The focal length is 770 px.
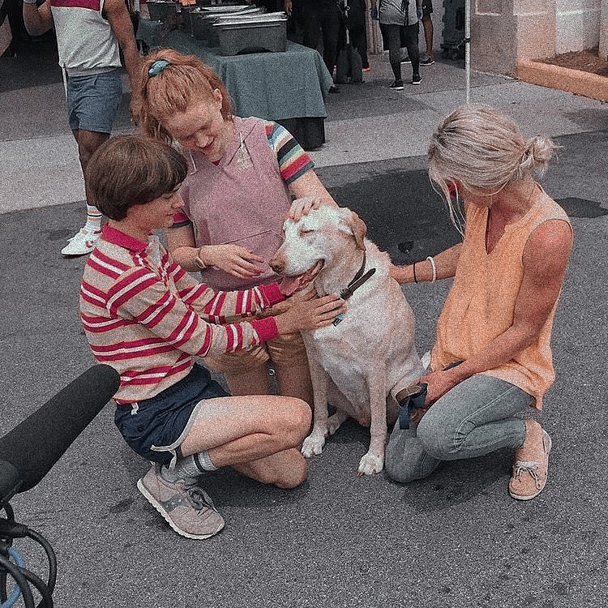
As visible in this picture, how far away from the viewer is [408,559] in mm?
2473

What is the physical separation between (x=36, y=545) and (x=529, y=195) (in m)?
2.07

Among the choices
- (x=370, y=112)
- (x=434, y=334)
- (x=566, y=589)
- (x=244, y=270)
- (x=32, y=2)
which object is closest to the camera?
(x=566, y=589)

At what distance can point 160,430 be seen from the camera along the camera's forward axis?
2.53 metres

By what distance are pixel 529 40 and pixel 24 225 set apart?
7.15 meters

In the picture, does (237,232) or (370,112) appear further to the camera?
(370,112)

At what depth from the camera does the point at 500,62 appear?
34.5 ft

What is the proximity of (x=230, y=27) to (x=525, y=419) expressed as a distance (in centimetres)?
537

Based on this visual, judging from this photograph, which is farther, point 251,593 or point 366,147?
point 366,147

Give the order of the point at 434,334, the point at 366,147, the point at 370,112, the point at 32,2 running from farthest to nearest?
1. the point at 370,112
2. the point at 366,147
3. the point at 32,2
4. the point at 434,334

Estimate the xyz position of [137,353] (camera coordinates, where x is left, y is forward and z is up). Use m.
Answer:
(0.54, 2.50, -0.16)

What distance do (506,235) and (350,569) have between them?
46.7 inches

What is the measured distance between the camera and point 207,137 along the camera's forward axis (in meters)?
2.71

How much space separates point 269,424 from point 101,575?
29.3 inches

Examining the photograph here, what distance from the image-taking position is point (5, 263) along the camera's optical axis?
5477 mm

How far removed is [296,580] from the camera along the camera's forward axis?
8.00ft

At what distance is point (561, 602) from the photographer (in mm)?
2242

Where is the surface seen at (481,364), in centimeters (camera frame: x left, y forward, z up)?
(-60, 259, -20)

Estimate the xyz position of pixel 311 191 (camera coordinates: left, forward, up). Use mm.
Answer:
(-29, 2893, 422)

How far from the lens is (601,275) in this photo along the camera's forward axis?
4387mm

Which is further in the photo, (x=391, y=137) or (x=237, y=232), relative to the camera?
(x=391, y=137)

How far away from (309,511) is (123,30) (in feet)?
12.6

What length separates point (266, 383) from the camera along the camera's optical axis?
127 inches
